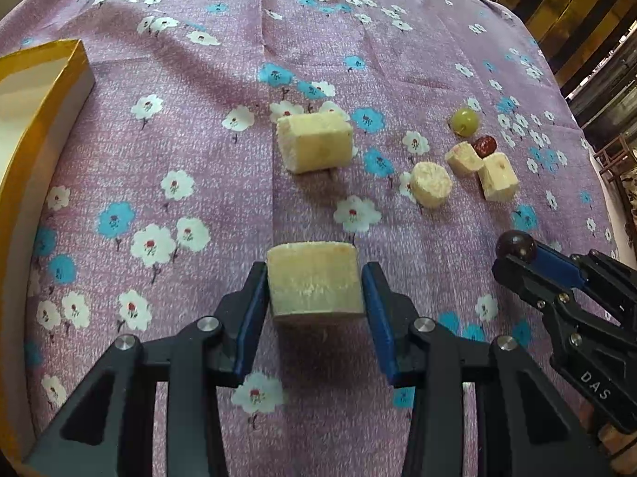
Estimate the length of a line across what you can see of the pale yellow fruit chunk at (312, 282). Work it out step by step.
Actual size ≈ 3.4 cm
Edges: (269, 287), (360, 278)
Apparent size = √((360 − 269)² + (287 − 278)²) = 91 px
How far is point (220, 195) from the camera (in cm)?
15.1
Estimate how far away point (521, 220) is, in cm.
19.5
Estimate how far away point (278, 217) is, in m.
0.15
